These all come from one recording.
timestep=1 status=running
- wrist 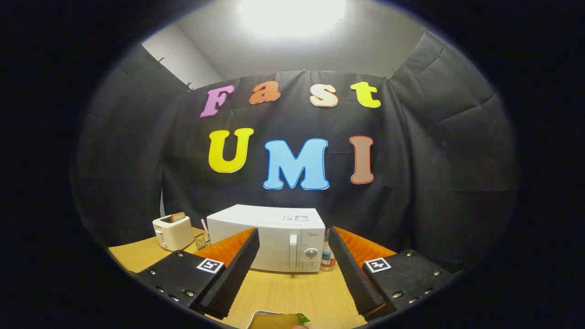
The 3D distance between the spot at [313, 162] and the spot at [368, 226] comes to 50.9cm.
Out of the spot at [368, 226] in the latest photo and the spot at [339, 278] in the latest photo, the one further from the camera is the spot at [368, 226] in the latest photo.
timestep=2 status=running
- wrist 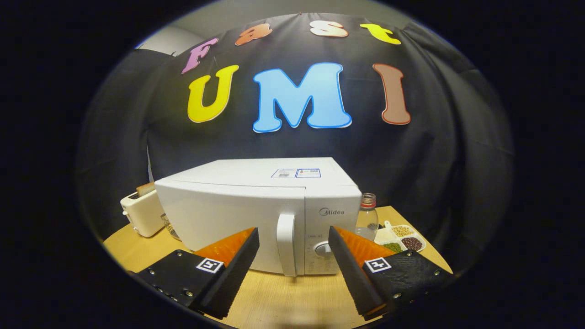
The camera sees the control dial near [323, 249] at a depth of 18.7cm.
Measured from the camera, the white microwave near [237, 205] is 17.9cm away.
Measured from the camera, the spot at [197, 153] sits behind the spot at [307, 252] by 39.0cm.
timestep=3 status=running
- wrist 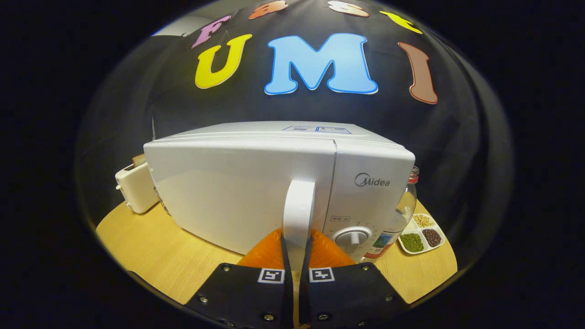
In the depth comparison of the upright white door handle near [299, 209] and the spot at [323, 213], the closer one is the upright white door handle near [299, 209].
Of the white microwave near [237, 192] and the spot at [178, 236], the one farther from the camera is the spot at [178, 236].
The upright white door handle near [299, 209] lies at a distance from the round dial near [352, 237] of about 7.1cm.
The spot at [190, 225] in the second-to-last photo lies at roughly 21.1cm from the camera.
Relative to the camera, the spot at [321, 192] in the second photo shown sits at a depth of 16.5cm.
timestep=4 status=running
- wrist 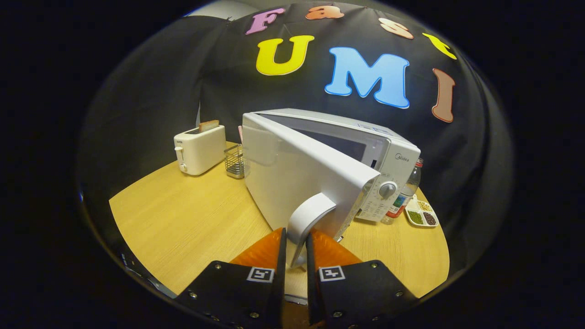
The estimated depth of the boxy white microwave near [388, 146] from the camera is 22.6cm.
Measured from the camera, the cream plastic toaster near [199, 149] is 44.6cm away.
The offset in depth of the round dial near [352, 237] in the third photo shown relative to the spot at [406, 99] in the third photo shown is -18.9cm.
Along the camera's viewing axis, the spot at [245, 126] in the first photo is 86.1cm out.
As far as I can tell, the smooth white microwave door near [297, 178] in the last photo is 16.1cm from the camera.
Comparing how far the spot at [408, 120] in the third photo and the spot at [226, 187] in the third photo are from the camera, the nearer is the spot at [226, 187] in the third photo.
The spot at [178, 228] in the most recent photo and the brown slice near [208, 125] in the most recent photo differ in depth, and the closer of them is the spot at [178, 228] in the most recent photo.
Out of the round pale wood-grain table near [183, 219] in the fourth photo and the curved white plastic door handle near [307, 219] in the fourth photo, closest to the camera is the curved white plastic door handle.
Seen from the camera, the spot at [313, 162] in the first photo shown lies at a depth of 77.2cm.
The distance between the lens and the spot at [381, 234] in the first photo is 68.1cm.
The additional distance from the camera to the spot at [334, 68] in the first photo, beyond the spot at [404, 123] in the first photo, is 71.0cm.
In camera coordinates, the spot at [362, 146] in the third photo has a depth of 9.6cm.
